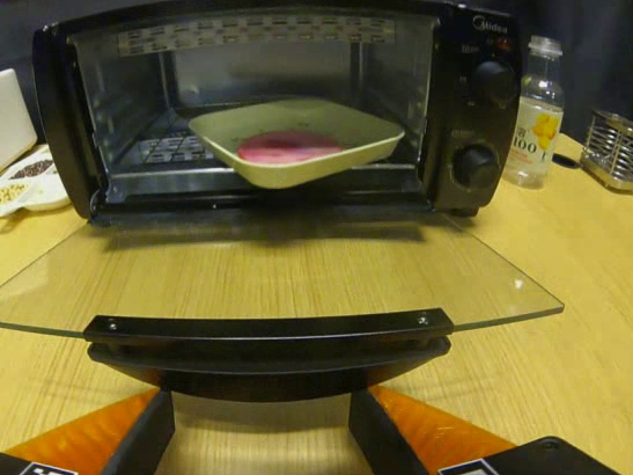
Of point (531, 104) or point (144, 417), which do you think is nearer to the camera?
point (144, 417)

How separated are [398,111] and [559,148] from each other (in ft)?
1.22

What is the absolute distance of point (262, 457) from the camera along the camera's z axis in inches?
5.32

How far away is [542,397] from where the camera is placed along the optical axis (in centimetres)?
15.8

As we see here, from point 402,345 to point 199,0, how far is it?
0.22 metres

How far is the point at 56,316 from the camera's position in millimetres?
191

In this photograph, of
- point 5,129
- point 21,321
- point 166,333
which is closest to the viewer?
point 166,333

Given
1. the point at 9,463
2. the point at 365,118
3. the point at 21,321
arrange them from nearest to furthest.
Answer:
the point at 9,463, the point at 21,321, the point at 365,118

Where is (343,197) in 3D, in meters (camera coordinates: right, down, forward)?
(0.019, -0.032, 0.262)

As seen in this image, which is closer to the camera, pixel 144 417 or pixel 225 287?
pixel 144 417

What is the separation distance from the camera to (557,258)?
259 mm

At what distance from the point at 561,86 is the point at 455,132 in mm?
205

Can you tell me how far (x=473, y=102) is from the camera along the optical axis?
8.62 inches

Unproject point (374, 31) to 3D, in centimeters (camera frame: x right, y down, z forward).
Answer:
(5.4, -19.0, 25.8)

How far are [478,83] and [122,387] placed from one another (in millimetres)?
294

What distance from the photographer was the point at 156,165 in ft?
0.89

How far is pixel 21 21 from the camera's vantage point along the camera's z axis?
361mm

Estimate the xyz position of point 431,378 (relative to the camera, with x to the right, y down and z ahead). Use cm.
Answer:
(6.2, 8.3, 17.5)

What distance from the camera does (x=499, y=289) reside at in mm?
232

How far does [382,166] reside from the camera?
259 mm

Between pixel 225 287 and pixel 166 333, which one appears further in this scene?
pixel 225 287

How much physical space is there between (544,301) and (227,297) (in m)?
0.22

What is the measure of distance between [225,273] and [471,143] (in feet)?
0.66
